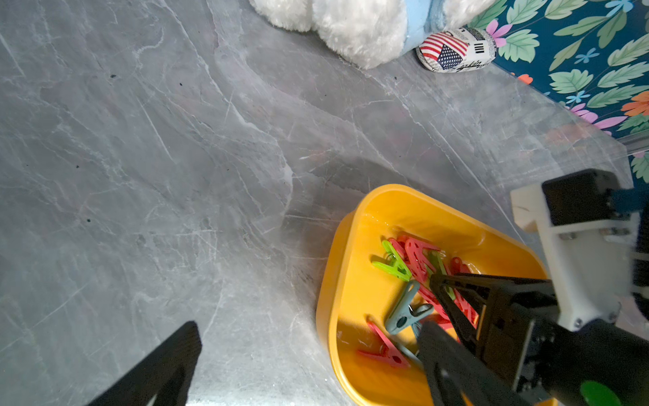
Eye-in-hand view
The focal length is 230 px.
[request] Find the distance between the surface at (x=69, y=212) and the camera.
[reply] It's about 7.0 inches away.
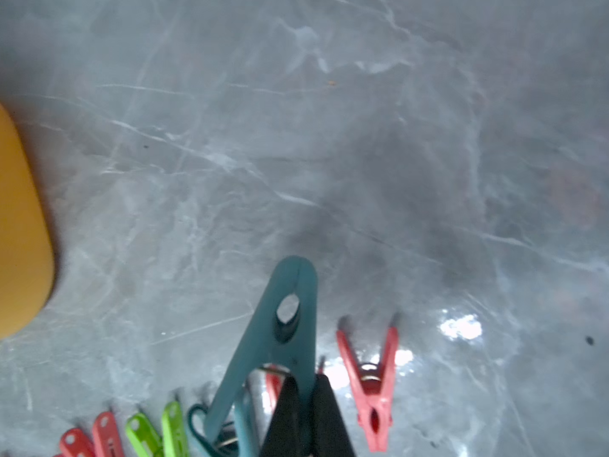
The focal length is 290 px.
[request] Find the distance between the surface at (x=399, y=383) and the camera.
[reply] It's about 5.8 inches away.
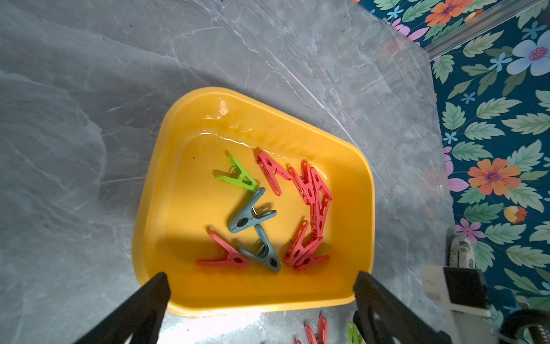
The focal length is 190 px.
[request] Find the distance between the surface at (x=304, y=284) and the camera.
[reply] It's about 8.4 inches away.
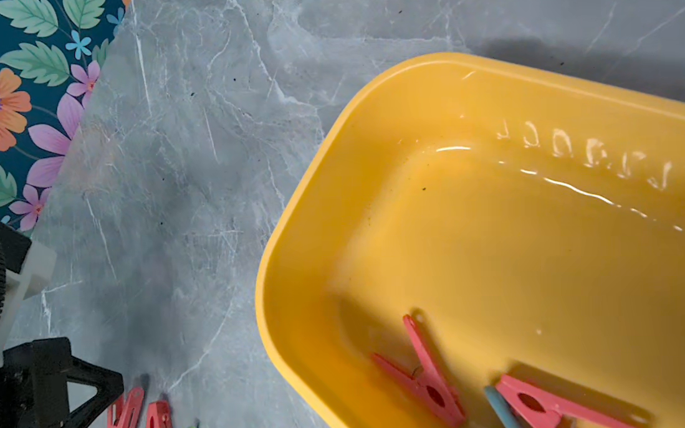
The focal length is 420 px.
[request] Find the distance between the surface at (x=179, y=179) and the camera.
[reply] It's about 14.5 inches away.
